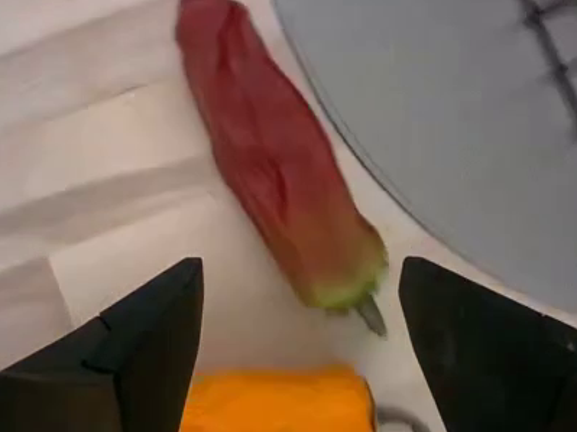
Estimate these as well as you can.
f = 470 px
Does a forward translation of 0.9 in carry the gripper's fingertips past the point level with the dark red chili near (272, 174)?
1. No
2. Yes
1
Taking the dark red chili near (272, 174) as the starting point, is the orange pepper near (272, 413) up or down in the frame?
1. up
2. down
2
